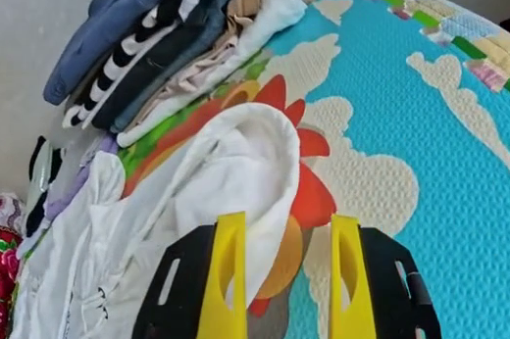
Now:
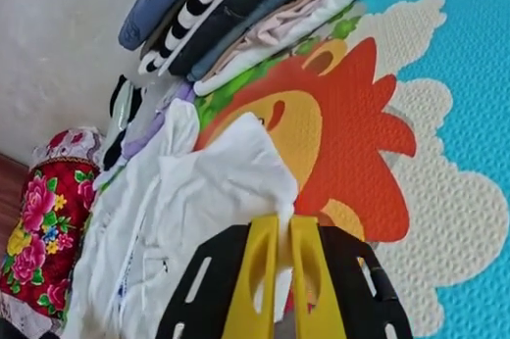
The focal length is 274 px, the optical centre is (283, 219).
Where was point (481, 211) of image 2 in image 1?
[392, 180]
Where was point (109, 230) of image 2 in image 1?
[40, 294]
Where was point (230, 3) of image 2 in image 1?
[153, 54]
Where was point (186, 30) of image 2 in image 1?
[111, 82]
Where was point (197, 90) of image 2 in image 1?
[120, 142]
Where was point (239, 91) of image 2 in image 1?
[162, 138]
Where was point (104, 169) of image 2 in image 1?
[26, 235]
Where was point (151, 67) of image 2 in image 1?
[75, 120]
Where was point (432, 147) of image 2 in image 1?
[342, 145]
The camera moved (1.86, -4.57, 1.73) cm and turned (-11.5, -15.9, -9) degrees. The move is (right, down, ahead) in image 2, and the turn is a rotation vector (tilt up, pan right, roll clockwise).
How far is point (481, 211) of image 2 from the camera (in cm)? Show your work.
Same point in image 1: (392, 180)
Lens distortion: too large to triangulate
Depth ≈ 15.2 cm
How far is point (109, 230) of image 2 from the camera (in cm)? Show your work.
Same point in image 1: (40, 294)
Lens distortion: too large to triangulate
Depth ≈ 63.2 cm
